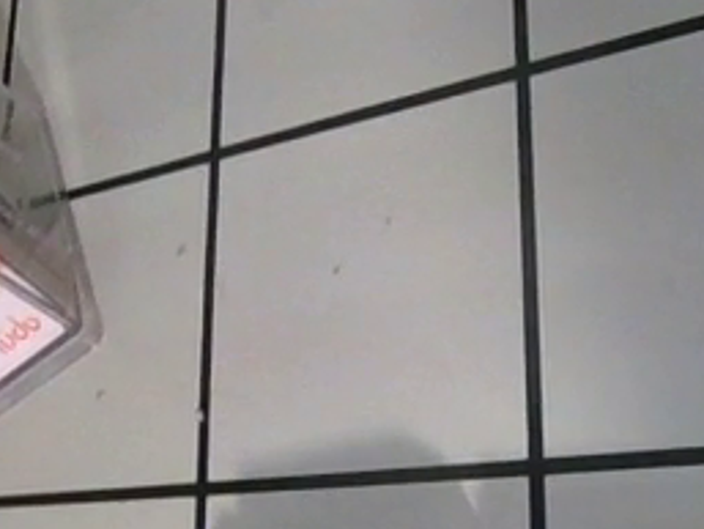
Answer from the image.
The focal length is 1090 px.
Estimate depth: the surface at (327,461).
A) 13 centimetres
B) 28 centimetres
B
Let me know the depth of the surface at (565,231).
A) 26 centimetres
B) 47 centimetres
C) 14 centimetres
A
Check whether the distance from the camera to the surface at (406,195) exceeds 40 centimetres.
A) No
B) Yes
A
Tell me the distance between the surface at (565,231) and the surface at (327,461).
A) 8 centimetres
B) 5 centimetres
A
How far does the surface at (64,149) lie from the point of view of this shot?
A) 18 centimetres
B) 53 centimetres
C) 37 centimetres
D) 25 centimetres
C
